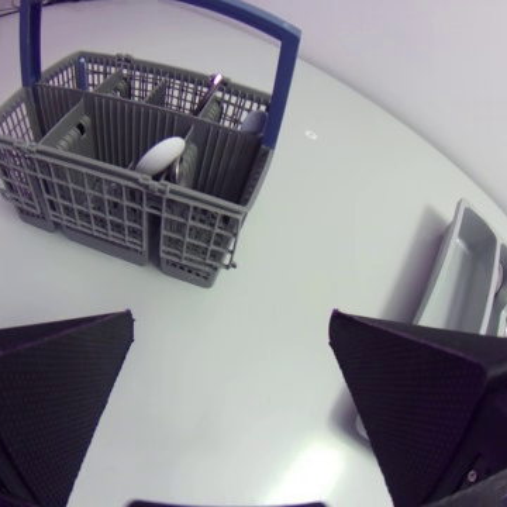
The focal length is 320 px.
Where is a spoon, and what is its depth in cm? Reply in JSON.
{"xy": [164, 152], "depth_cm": 18.6}
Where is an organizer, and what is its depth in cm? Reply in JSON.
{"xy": [487, 275], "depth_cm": 31.9}
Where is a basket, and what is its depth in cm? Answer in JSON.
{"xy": [128, 155], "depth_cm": 27.2}
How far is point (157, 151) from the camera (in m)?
0.185
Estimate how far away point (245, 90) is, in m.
0.272
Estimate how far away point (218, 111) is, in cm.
27.5
